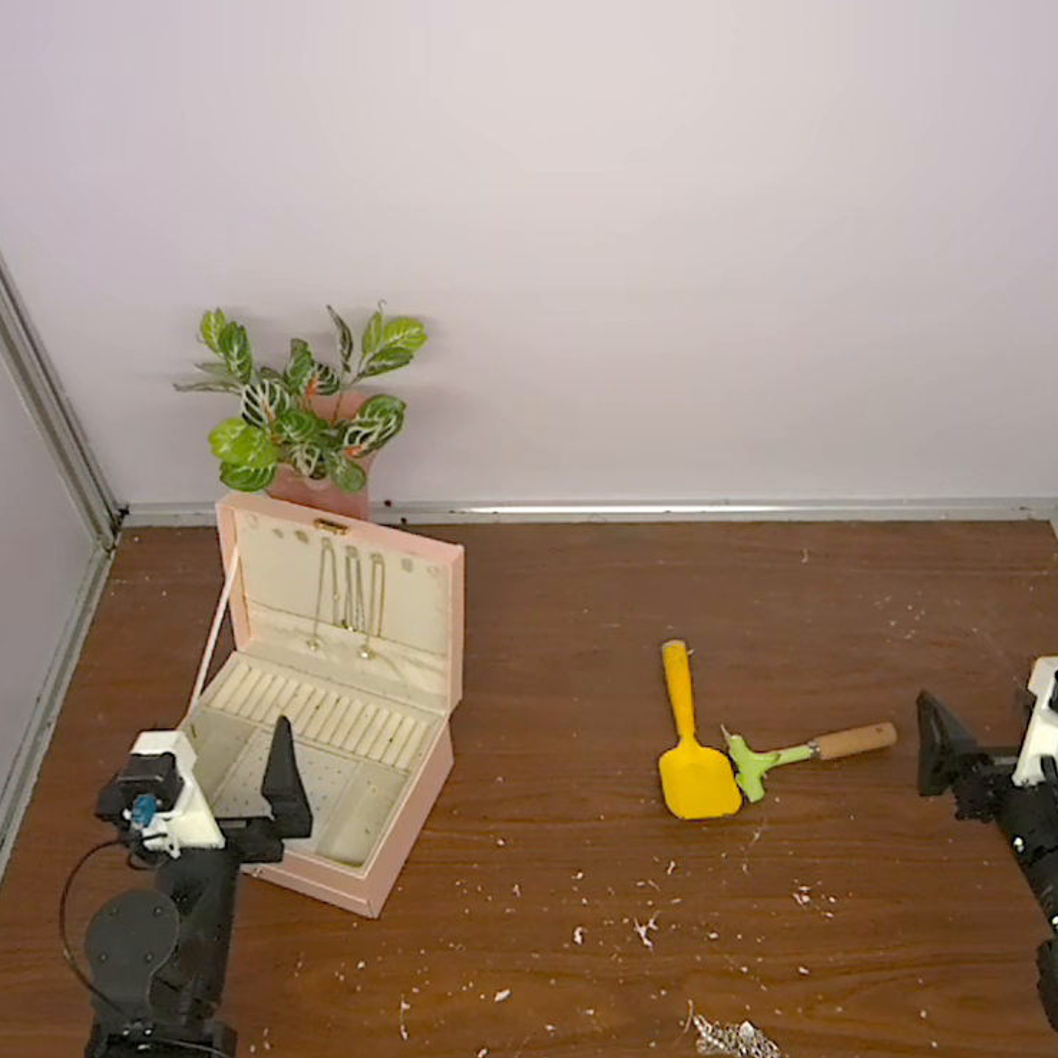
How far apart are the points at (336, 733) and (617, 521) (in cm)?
46.1
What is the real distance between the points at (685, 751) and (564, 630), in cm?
19.6
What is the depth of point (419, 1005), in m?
0.869
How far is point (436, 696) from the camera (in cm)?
96.3
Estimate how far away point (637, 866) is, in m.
0.955
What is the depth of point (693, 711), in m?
1.049
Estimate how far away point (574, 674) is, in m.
1.099
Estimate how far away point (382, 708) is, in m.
0.981
